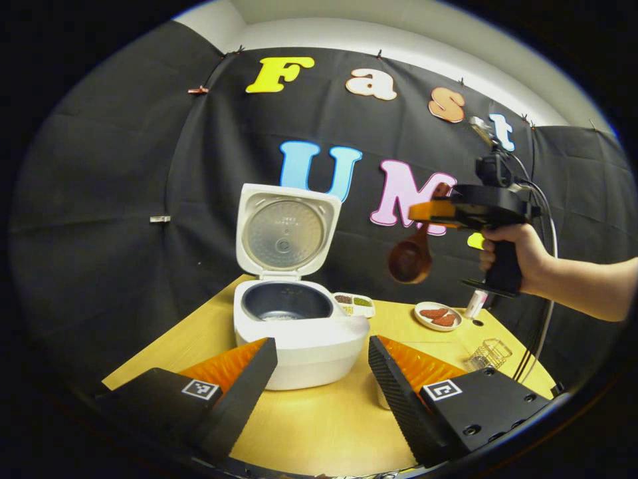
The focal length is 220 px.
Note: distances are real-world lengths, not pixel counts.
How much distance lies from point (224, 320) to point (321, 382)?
346 mm

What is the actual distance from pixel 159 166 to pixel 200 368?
94.2 centimetres

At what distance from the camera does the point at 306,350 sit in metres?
0.273

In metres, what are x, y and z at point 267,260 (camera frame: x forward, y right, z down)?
(0.524, -0.130, 0.060)

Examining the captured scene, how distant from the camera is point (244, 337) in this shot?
0.862ft

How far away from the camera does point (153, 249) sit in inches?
28.45

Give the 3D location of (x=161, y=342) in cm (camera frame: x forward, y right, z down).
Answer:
(34.8, -38.4, 27.6)

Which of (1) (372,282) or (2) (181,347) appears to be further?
(1) (372,282)

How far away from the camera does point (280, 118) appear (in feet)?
2.514

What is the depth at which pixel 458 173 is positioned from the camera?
745mm

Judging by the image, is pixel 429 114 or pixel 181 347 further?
pixel 429 114

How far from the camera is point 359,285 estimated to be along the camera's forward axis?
0.890m

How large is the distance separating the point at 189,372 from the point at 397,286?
0.916m

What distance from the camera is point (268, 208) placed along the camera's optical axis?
0.468m

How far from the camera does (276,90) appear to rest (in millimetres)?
721

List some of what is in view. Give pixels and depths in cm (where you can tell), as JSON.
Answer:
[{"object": "plate", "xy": [437, 316], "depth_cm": 66.7}, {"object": "small bottle", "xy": [476, 303], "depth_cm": 64.6}, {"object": "divided dish", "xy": [354, 303], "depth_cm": 75.6}, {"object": "table", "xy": [332, 418]}, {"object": "wire holder", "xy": [490, 352]}]

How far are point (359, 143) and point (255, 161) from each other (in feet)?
1.455

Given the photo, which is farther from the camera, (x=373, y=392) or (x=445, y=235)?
(x=445, y=235)
